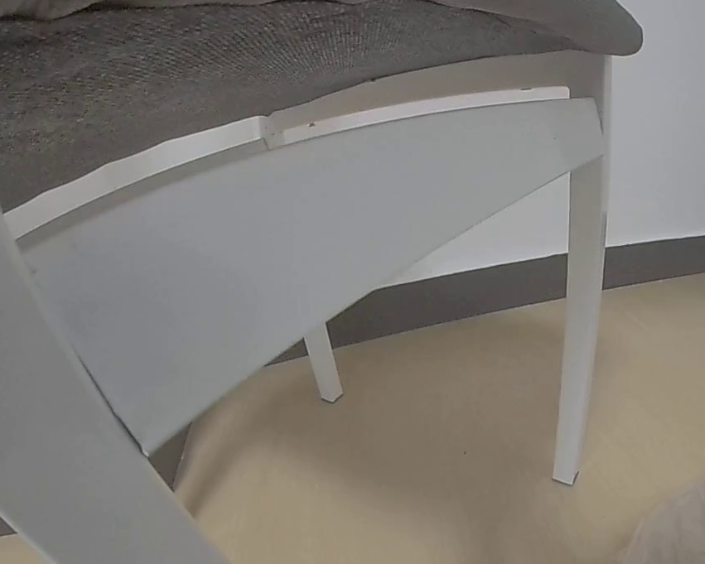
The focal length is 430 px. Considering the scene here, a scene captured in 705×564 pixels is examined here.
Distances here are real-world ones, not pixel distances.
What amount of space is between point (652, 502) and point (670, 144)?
671 mm

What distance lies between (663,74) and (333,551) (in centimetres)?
90.9

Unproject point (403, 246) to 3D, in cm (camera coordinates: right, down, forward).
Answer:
(1.4, -1.0, 12.1)

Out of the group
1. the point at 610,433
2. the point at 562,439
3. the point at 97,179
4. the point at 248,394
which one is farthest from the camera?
the point at 248,394

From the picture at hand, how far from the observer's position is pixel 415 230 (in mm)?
123

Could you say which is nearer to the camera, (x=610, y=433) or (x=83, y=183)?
(x=610, y=433)

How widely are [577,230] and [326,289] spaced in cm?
26.9

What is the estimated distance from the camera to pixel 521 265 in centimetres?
75.4

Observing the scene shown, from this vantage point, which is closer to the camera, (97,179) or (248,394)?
(97,179)

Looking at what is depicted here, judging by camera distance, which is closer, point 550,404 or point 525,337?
point 550,404

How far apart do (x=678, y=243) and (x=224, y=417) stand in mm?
942

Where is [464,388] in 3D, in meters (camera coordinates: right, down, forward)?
(0.162, 0.152, 0.598)

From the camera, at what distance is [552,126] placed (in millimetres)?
199

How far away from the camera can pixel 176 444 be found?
0.613 meters

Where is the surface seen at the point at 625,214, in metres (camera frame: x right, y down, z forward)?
(0.504, -0.156, 0.730)

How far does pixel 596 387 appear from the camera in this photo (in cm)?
53.3

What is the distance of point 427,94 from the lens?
340 millimetres

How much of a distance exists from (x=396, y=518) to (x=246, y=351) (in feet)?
1.360

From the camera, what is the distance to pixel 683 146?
679 mm

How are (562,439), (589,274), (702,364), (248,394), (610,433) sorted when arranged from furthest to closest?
(248,394), (702,364), (610,433), (562,439), (589,274)

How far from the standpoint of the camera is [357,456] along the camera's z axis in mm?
521

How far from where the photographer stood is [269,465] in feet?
1.797

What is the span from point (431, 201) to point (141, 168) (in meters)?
0.637
